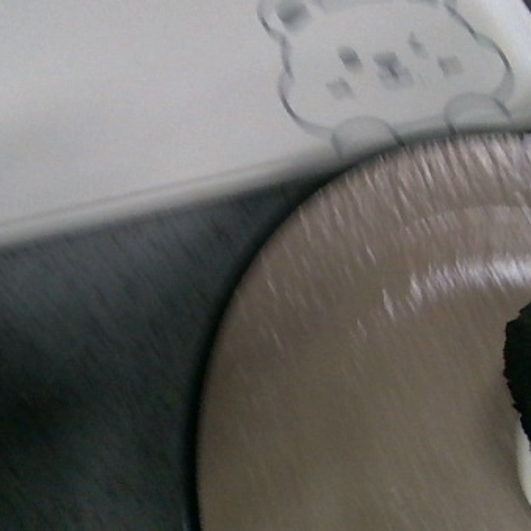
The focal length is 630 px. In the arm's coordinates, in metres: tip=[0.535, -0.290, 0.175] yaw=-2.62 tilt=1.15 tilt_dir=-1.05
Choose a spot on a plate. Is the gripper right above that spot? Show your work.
Plate: pixel (359, 423)
Going straight down, the gripper lands at: (214, 470)
Error right in the picture ≈ 0.047 m
Error up in the picture ≈ 0.019 m
Picture right, in the arm's axes = (cos(yaw), sin(yaw)) = (cos(-2.62), sin(-2.62)) = (-0.867, -0.498)
Picture up, in the arm's axes = (-sin(yaw), cos(yaw)) = (0.498, -0.867)
Move = error right × picture right + error up × picture up = 0.047 × (-0.867, -0.498) + 0.019 × (0.498, -0.867) = (-0.031, -0.040) m
New position = tip + move = (0.535, -0.290) + (-0.031, -0.040) = (0.504, -0.330) m
Length of the move = √((-0.031)² + (-0.040)²) = 0.051 m
Lined up (within 0.02 m)? 0.051 ≥ 0.02, so no
